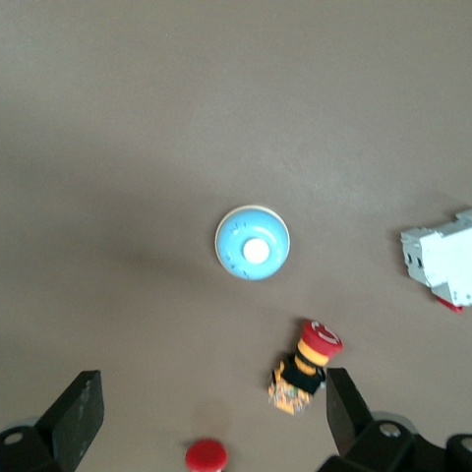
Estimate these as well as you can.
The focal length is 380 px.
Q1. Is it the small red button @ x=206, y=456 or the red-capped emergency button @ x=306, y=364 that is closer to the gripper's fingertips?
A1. The red-capped emergency button.

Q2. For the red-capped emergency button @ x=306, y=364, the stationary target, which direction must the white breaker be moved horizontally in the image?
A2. Left.

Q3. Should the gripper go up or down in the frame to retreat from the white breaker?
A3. Down.

